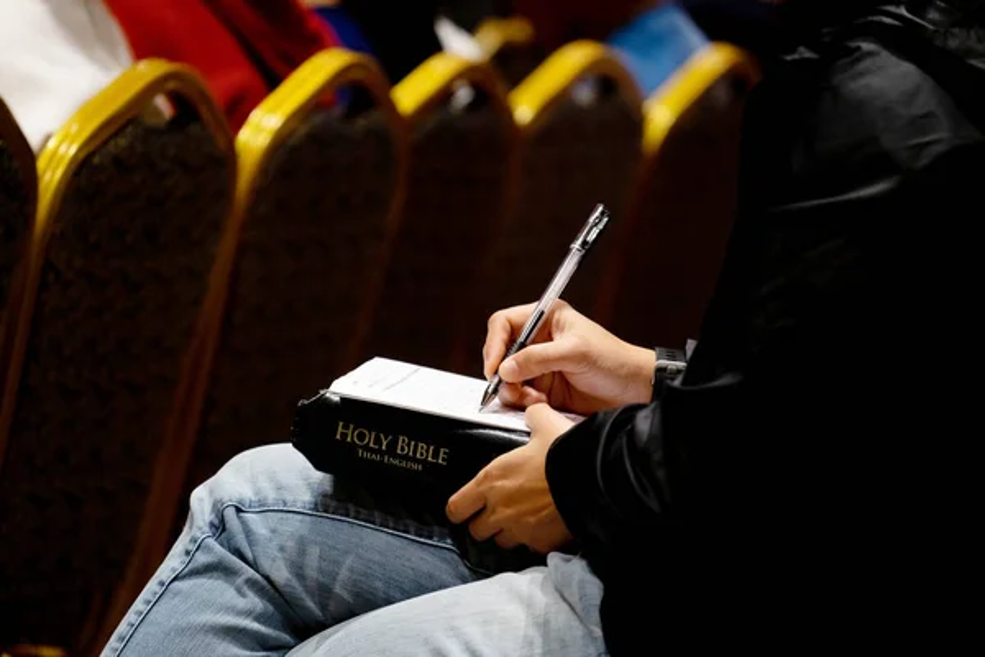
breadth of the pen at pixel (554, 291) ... 0.01 m.
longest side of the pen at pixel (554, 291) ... 0.16 m.
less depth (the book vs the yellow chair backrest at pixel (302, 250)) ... The book.
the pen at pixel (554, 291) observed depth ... 1.39 m.
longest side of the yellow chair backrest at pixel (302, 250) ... 0.43 m.
